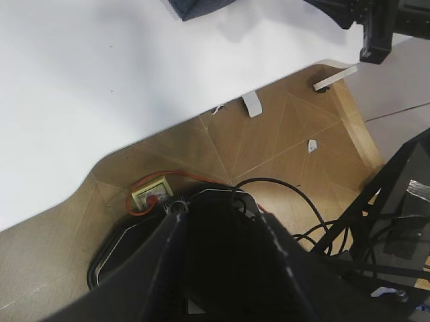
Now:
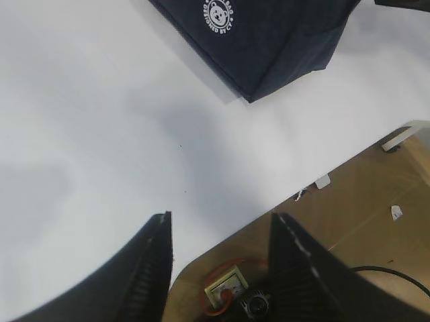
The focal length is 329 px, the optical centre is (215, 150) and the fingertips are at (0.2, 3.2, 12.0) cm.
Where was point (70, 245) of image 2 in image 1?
out of view
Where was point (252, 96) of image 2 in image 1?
[187, 15]
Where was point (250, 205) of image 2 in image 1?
[173, 110]
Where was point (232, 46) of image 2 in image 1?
out of view
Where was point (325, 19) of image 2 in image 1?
out of view
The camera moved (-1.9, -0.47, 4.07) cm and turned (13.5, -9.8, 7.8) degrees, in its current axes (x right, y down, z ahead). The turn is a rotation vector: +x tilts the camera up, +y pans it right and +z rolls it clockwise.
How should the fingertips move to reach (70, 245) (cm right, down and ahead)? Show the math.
In image 1: out of view, so can't triangulate
Depth ~ 28.6 cm
Right of the camera ~ -12.4 cm
Down from the camera ~ 8.2 cm
From the fingertips = (right, down, depth) - fingertips = (-12.4, 8.2, 28.6) - (0.2, 3.2, 12.0) = (-12.6, 5.0, 16.6) cm
Between the fingers? no
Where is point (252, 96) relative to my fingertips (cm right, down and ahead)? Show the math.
In image 1: (187, 15)
Lens distortion: small
Without the rotation = (187, 15) rotated by (-13.5, 9.8, -7.8) degrees = (232, 100)
Shift in x = 232 - 252 = -20 px
Pixels from centre = 232 - 215 = 17 px
Depth = (focal length * move right - pixels from centre * move ahead) / shift = (329 * (-1.9) - 17 * 4.07) / (-20) = (-625.1 - 69.19) / (-20) = -694.29 / (-20) = 34.7 cm
Right of the camera = (x - centre x) * depth / focal length = (252 - 215) * 34.7 / 329 = 3.9 cm
Down from the camera = (y - centre y) * depth / focal length = (96 - 150) * 34.7 / 329 = -5.7 cm
From the fingertips = (right, down, depth) - fingertips = (3.9, -5.7, 34.7) - (0.2, 3.2, 12.0) = (3.7, -8.9, 22.7) cm
Between the fingers? no
